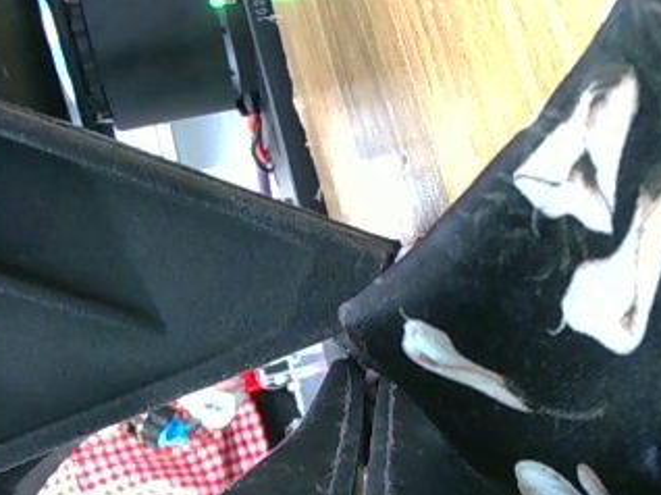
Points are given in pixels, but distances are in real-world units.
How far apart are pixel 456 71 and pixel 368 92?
6.2 cm

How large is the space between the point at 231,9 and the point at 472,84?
224mm

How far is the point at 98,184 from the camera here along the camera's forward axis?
0.403ft

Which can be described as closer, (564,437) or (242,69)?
(564,437)

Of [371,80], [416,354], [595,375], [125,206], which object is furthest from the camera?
[371,80]

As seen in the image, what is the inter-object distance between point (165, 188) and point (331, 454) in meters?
0.047

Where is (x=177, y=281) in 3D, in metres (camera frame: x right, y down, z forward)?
(-0.022, 0.005, 0.122)

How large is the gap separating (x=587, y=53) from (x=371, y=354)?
0.056m

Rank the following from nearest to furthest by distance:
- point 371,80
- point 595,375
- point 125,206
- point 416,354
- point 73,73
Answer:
point 595,375 → point 416,354 → point 125,206 → point 371,80 → point 73,73

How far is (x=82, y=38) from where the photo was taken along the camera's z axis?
1.040 feet

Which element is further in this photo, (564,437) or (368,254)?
(368,254)

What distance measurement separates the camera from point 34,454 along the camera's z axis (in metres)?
0.122

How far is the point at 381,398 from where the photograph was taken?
121 mm

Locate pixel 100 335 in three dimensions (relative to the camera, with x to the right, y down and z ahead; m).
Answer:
(-0.034, 0.013, 0.124)

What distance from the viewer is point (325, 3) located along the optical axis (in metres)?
0.198

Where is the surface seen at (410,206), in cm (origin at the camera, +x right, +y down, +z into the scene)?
(1.6, -0.8, 16.1)

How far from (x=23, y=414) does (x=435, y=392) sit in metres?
0.064

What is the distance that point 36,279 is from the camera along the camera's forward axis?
122mm

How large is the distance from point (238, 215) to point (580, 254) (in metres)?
0.061

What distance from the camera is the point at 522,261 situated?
0.079 m

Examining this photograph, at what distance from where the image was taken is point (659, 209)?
59 mm

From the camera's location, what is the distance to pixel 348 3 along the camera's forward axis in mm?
174
